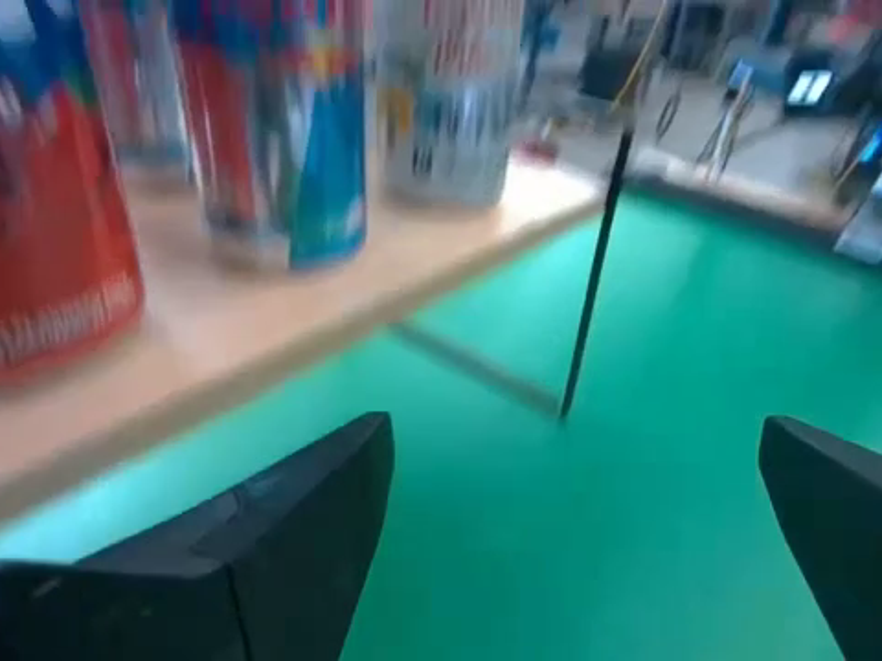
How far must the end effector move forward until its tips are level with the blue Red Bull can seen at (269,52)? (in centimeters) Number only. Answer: 7.8
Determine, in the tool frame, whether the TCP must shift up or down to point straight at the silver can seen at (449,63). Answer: up
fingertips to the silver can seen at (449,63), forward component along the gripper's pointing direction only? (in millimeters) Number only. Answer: 145
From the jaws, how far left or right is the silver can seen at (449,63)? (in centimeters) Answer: left: 3.9
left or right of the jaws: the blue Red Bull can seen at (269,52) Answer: left
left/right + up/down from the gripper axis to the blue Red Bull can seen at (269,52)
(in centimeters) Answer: left: 7.9 and up: 7.3
